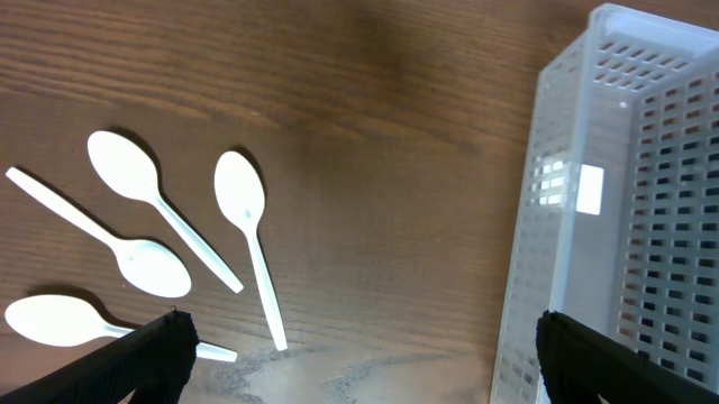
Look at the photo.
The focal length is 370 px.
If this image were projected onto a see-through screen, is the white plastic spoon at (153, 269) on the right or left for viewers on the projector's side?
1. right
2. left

2.

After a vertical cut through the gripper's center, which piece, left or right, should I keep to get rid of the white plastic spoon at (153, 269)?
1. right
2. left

1.

